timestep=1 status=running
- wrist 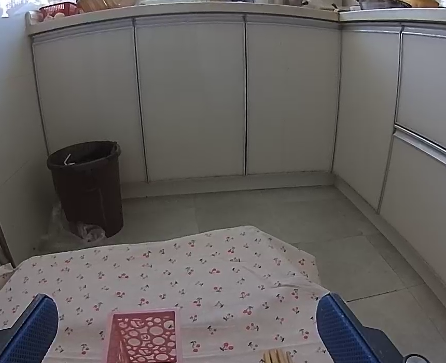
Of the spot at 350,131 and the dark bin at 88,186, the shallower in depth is the dark bin at 88,186.
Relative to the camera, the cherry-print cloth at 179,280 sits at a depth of forty-nine centimetres.
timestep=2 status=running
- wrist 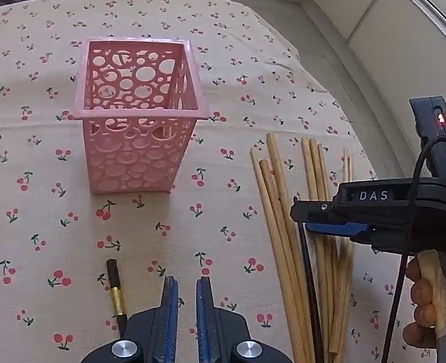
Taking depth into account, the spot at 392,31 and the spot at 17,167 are ninety-seven centimetres apart.
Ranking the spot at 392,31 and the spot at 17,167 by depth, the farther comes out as the spot at 392,31.
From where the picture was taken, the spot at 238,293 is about twenty-four centimetres away.
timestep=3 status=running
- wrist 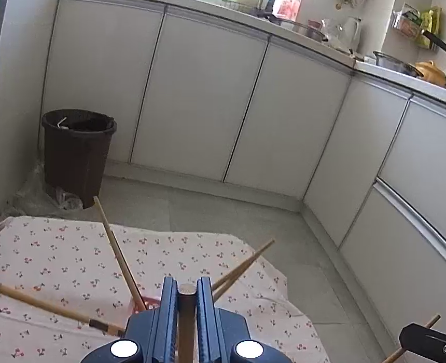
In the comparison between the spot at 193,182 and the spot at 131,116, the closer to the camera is the spot at 131,116.
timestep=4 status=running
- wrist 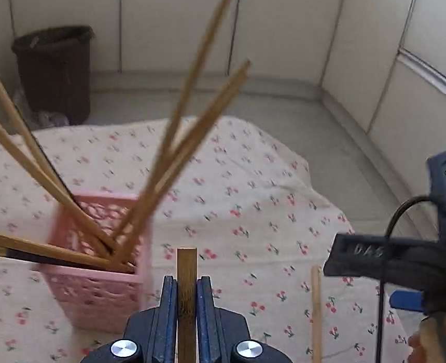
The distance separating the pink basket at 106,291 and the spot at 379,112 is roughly ninety-eight centimetres.
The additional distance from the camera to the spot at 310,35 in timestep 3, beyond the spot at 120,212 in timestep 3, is twenty-one centimetres.
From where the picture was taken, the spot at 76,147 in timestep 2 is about twenty-six centimetres away.
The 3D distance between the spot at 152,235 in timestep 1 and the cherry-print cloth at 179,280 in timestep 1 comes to sixty-two centimetres.
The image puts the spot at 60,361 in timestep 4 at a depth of twenty-one centimetres.
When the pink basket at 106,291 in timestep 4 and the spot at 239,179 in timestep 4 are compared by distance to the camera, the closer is the pink basket at 106,291 in timestep 4.
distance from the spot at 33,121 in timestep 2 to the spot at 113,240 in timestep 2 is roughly fourteen centimetres
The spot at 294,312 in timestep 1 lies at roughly forty-four centimetres from the camera.
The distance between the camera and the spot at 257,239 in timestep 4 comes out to thirty-five centimetres.
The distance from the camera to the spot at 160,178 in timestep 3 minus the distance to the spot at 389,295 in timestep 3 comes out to forty-seven centimetres.
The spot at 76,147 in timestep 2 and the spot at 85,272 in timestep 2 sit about eleven centimetres from each other.
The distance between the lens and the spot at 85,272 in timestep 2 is twenty-one centimetres.
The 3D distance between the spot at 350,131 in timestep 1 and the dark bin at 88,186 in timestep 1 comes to ninety-nine centimetres.
